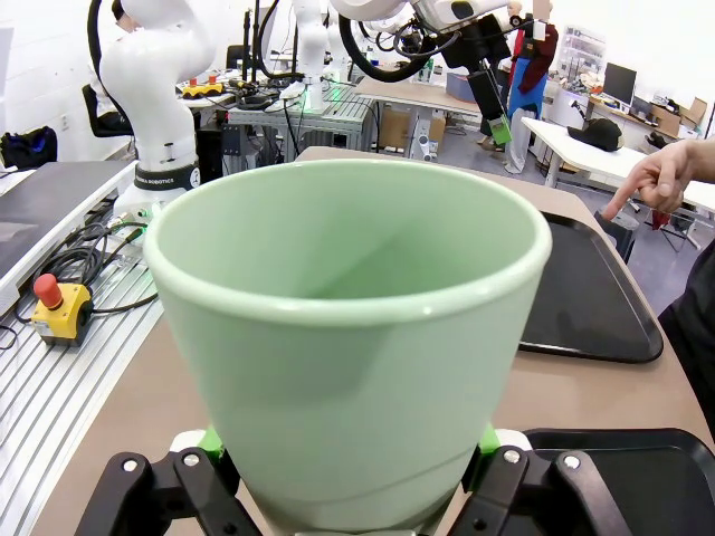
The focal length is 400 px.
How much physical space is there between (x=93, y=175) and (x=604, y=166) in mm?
1462

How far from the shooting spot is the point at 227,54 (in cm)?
332.5

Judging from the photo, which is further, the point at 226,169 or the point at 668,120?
the point at 668,120

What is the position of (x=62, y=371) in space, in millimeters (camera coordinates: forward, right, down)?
(445, -416, 130)

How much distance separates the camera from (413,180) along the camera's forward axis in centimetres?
11.4

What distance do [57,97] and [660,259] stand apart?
467.2 cm

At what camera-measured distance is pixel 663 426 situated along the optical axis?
1.001 ft

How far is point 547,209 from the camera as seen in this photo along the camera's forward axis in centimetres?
69.6

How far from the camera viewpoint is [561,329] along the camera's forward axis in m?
0.413

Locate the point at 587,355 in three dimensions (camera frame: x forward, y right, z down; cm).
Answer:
(37.7, 24.3, 8.2)

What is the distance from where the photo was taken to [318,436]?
66mm

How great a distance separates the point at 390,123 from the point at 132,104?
278.9 centimetres

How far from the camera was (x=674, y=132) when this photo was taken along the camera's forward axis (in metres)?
3.052

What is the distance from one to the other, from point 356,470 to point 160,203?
2.273ft

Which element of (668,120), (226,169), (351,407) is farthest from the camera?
(668,120)

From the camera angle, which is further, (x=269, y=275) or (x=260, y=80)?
(x=260, y=80)

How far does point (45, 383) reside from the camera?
42.2cm

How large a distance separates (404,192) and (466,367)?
0.067 m

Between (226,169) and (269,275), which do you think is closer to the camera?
(269,275)

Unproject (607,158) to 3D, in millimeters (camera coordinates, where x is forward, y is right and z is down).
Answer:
(1206, 888, -432)

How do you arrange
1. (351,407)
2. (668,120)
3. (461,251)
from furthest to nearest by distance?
(668,120) → (461,251) → (351,407)

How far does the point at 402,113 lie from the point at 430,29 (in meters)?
2.709

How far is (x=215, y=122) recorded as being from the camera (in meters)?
2.279
